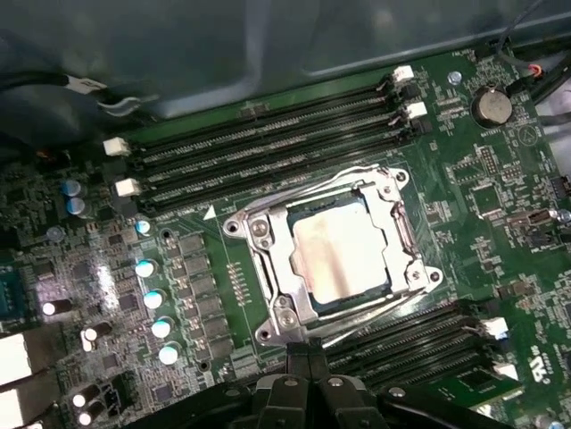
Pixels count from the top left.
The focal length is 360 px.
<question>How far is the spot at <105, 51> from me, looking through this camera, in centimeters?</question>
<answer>12.6 cm.</answer>
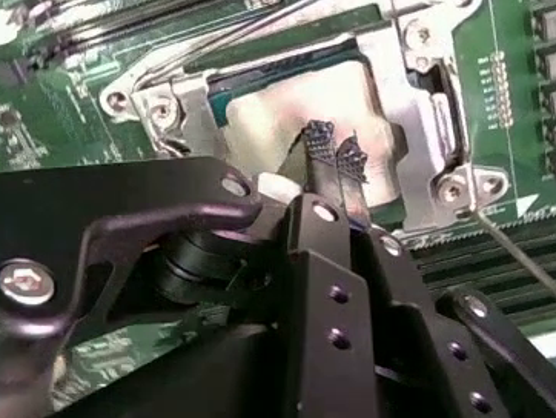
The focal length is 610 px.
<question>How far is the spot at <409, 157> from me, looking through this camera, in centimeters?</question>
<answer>15.9 cm.</answer>
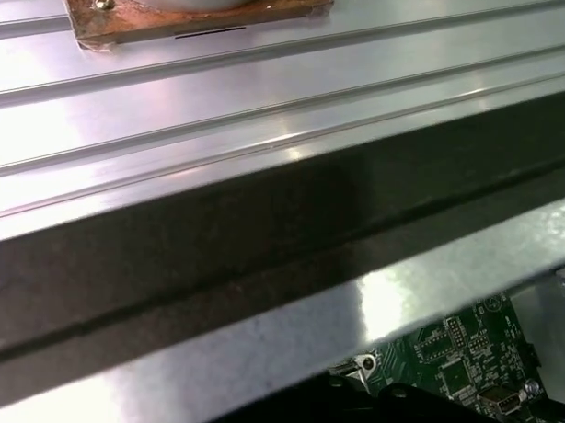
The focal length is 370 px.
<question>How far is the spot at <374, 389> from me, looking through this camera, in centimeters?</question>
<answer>18.1 cm.</answer>
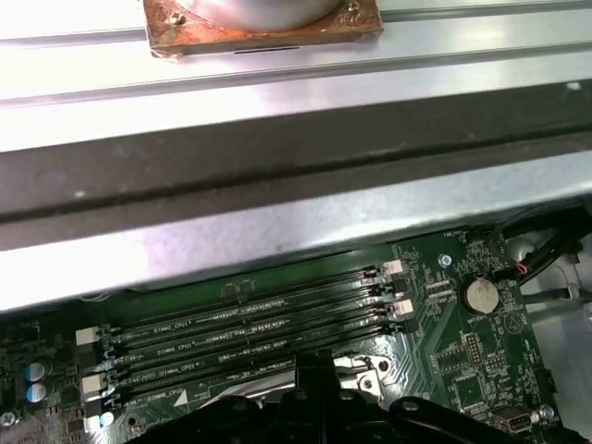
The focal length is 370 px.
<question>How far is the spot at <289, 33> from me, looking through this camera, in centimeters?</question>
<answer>24.1 cm.</answer>
